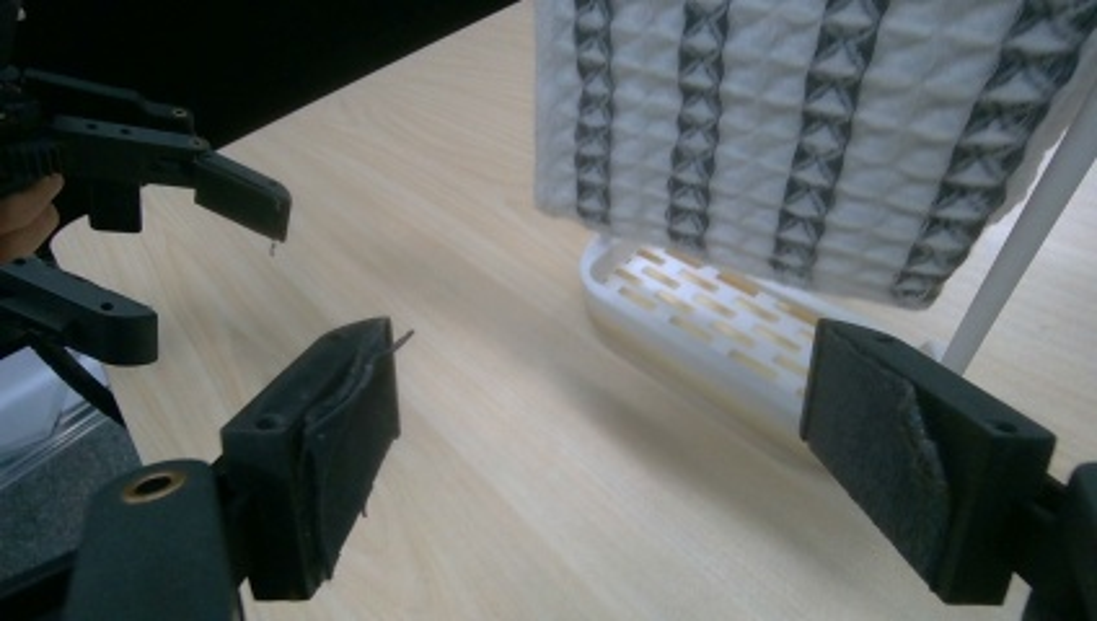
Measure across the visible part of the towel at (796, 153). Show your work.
Actual size ~ 14.3 cm
Edge pixels: (536, 153), (1046, 153)
Size in the image = 1046 - 536 = 510 px
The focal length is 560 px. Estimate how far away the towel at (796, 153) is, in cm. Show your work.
Depth = focal length * actual size / size in the image = 560 * 14.3 / 510 = 15.7 cm
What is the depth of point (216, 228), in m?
0.396
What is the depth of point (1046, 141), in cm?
12.5
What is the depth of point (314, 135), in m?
0.471
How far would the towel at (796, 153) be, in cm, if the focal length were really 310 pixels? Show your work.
Depth = focal length * actual size / size in the image = 310 * 14.3 / 510 = 8.7 cm
